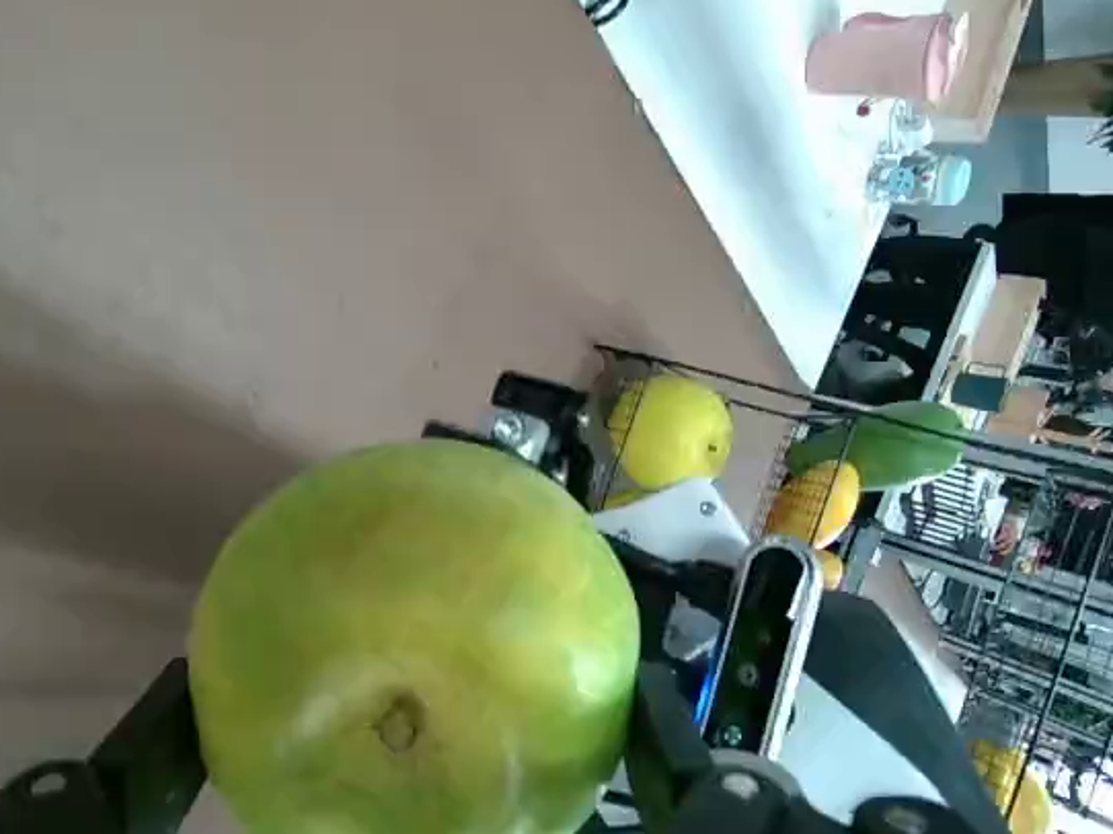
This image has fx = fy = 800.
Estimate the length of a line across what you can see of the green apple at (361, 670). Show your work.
Actual size ~ 7.2 cm
Opposite edges: (189, 670), (635, 670)
Size in the image = 635 - 189 = 446 px
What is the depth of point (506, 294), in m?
0.654
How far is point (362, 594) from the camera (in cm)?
11.6
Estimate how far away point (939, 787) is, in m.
0.229
